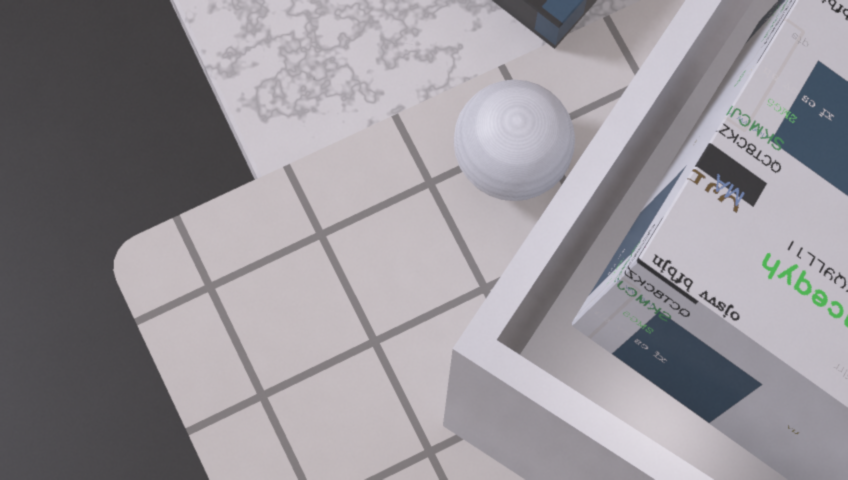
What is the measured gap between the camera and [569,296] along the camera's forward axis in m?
0.88

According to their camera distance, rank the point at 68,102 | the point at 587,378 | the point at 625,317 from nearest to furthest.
the point at 625,317 → the point at 587,378 → the point at 68,102

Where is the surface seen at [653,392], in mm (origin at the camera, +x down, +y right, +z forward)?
(71, 107, 870)

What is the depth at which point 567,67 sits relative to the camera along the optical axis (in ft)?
3.00

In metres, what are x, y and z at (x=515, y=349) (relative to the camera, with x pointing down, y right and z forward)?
(0.049, 0.041, 0.827)

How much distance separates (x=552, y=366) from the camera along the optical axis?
873 mm

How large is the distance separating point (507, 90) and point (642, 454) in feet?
0.74

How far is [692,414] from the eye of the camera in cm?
86.7

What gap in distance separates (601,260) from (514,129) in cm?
8.4

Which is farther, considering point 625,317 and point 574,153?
point 574,153

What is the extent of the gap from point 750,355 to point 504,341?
119 millimetres

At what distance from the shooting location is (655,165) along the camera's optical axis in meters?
0.90

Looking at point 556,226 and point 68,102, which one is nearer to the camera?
point 556,226

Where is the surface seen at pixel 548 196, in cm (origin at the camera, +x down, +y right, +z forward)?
(-2.1, 6.0, 89.8)

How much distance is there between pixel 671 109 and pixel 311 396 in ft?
0.70

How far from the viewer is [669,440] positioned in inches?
34.02

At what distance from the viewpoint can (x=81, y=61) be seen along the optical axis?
6.013 ft

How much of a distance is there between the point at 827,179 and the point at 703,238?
61 millimetres

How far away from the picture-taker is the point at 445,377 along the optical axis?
874 mm

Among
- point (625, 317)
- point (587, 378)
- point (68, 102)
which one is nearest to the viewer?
point (625, 317)

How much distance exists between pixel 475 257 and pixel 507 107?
8.0 cm

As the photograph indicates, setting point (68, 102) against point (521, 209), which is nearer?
point (521, 209)

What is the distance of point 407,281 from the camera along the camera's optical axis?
0.89 metres
